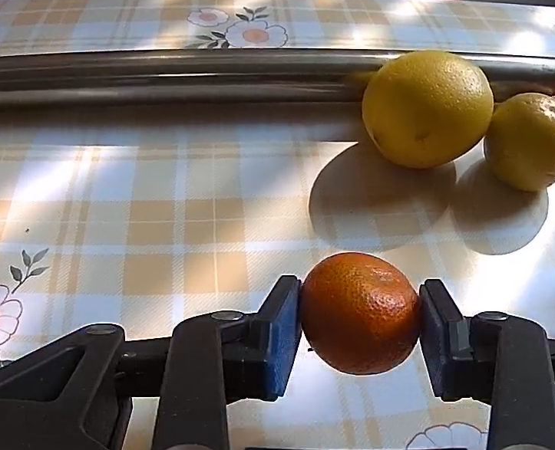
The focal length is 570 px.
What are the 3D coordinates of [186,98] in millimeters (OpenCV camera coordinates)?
(-45, -60, 271)

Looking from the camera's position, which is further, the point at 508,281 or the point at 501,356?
the point at 508,281

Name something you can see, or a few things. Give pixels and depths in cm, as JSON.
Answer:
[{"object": "steel pipe", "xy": [138, 90], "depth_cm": 26.6}, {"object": "mandarin", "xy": [361, 313], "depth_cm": 13.5}, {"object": "big yellow citrus", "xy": [427, 110], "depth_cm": 22.9}, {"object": "checked tablecloth", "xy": [61, 219], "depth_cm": 22.9}]

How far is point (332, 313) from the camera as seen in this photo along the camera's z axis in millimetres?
138

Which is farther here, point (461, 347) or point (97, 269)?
point (97, 269)

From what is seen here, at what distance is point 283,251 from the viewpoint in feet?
0.743

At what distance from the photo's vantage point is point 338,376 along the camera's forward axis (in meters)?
0.191

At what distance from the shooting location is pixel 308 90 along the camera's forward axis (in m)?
0.276

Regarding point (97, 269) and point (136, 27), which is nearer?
point (97, 269)

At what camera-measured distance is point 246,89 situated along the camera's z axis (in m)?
0.273

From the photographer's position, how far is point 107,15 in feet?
1.129

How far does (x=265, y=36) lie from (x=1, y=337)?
0.232 metres

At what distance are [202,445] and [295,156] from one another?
20.5cm

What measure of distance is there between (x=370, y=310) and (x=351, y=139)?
0.496 feet

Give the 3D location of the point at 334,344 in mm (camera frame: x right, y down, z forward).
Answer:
(13, 29, 139)

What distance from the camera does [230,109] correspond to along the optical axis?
0.926ft

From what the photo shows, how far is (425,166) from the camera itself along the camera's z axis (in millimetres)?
248

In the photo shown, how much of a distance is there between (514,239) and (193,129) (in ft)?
0.514
